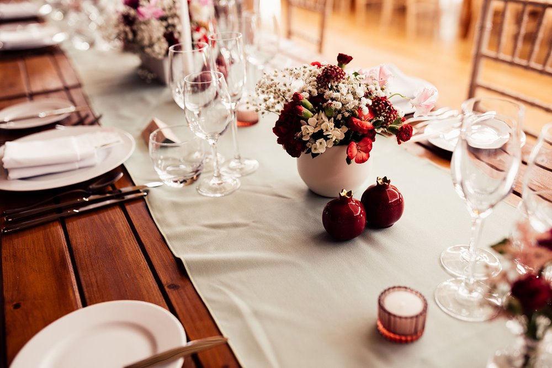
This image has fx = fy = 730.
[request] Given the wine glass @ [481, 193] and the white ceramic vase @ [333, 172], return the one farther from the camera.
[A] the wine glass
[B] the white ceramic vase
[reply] B
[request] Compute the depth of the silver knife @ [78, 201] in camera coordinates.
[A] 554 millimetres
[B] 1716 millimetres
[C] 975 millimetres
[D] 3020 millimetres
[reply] C
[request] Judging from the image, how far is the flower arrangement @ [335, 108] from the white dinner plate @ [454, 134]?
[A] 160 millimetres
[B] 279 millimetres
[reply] B
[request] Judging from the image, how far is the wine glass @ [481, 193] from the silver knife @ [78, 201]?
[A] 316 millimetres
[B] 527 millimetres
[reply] B
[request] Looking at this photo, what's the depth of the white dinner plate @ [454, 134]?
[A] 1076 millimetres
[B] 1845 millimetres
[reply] A
